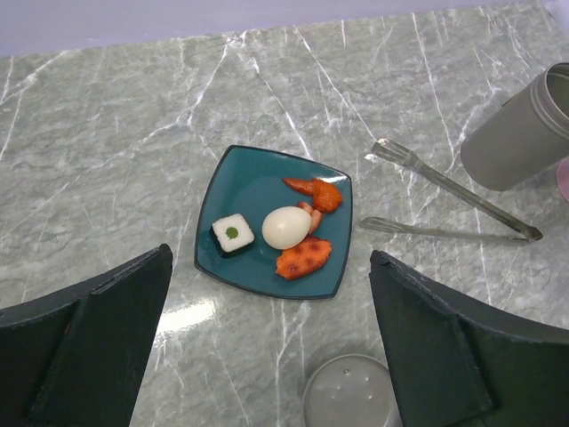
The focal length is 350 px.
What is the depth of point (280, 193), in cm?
45.6
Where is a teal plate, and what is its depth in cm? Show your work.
Pixel: (245, 187)
Opposite edges: (203, 206), (349, 243)
Span in pixels = sqrt((349 - 203)**2 + (243 - 206)**2) = 151 px
Real span ~ 18.7 cm
Depth = focal length * real span / span in pixels = 350 * 18.7 / 151 = 43.3 cm
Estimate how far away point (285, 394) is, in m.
0.383
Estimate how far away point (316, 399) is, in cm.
37.9
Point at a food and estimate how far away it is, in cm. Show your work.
Pixel: (232, 231)
Opposite edges: (225, 217), (240, 251)
Span in pixels = sqrt((240 - 225)**2 + (251 - 217)**2) = 37 px
Real span ~ 4.3 cm
Depth = focal length * real span / span in pixels = 350 * 4.3 / 37 = 40.7 cm
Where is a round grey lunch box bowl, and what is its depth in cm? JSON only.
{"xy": [348, 393], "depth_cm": 38.3}
